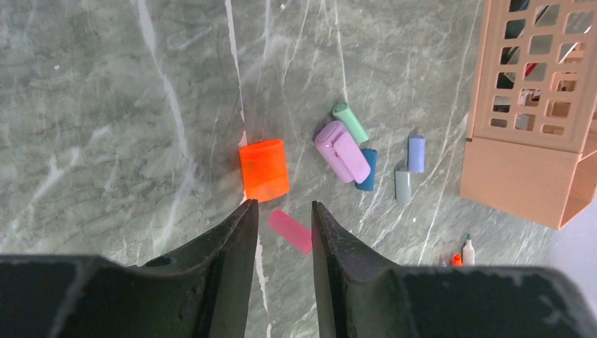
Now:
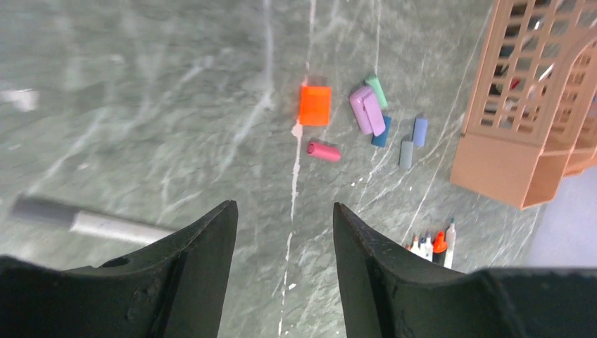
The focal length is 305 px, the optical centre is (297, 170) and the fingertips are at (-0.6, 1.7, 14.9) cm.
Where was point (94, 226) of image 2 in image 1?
out of view
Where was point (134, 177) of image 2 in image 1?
out of view
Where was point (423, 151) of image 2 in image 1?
[423, 173]
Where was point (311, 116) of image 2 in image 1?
[262, 186]
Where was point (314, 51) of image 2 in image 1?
[247, 93]
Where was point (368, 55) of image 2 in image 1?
[331, 77]
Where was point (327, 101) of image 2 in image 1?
[282, 157]
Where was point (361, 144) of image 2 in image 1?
[342, 192]
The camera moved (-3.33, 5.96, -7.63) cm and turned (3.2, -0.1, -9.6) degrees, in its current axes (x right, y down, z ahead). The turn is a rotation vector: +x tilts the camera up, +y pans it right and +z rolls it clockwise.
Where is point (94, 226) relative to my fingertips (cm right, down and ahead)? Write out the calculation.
Same point in image 1: out of view, so can't triangulate
Depth by eye ≈ 19.8 cm
Right of the camera ≈ -13.4 cm
Down from the camera ≈ 3.6 cm
Offset = (right, down, depth) − fingertips = (-13.4, 3.6, 19.8) − (-0.6, 1.7, 14.9) = (-12.8, 1.9, 4.9) cm
Is that point where the fingertips would close? no
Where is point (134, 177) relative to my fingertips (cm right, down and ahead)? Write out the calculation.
Same point in image 1: out of view, so can't triangulate
Depth by eye ≈ 20.5 cm
Right of the camera = (x − centre x) × depth / focal length = (134 − 297) × 20.5 / 305 = -11.0 cm
Down from the camera = (y − centre y) × depth / focal length = (177 − 170) × 20.5 / 305 = 0.5 cm
Offset = (right, down, depth) − fingertips = (-11.0, 0.5, 20.5) − (-0.6, 1.7, 14.9) = (-10.4, -1.2, 5.6) cm
Is that point where the fingertips would close? no
